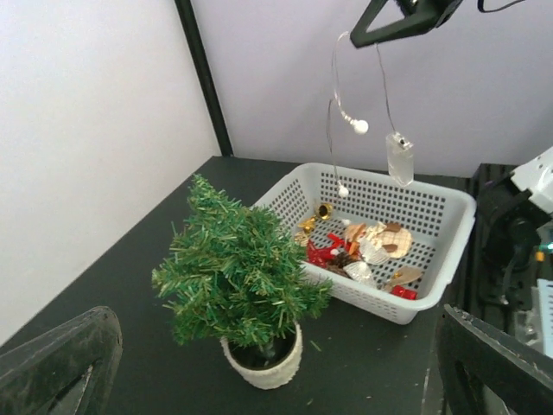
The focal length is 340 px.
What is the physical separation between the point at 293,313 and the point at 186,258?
0.385 feet

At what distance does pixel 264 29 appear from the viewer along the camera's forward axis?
837 mm

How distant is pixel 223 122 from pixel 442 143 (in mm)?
630

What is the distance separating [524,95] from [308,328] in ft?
2.080

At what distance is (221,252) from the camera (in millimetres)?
348

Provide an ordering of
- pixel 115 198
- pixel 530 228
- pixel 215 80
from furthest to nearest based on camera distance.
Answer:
pixel 215 80
pixel 115 198
pixel 530 228

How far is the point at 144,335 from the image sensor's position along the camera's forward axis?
58.0 centimetres

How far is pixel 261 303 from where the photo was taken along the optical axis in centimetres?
33.8

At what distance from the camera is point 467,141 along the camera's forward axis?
0.778 metres

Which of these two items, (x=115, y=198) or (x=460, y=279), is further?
(x=115, y=198)

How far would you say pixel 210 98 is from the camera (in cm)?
100.7

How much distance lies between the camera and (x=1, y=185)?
0.589 meters

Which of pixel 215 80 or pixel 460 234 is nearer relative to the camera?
pixel 460 234

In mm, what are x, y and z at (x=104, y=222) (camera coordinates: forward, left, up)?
(780, 401, -29)

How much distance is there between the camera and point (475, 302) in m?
0.522

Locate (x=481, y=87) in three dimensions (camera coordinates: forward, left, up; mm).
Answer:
(705, -428, 256)

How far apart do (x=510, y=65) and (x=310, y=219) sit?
1.633 ft

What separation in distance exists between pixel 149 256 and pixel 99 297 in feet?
0.417

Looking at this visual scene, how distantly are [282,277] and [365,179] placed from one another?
0.387 m

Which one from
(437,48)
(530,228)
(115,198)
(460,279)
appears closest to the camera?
(530,228)

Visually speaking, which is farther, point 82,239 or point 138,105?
point 138,105

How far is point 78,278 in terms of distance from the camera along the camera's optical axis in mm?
727

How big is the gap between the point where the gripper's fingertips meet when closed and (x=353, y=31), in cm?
33.5

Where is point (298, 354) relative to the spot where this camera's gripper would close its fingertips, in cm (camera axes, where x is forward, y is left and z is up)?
(36.8, -2.8, -16.4)

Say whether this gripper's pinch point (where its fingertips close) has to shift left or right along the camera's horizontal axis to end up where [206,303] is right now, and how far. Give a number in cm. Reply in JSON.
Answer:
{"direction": "left", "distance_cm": 7.0}

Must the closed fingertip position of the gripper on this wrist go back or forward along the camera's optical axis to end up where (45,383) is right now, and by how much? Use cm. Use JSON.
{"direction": "back", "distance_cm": 2.7}

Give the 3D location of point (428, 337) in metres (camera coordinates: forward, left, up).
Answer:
(0.491, -0.219, -0.186)
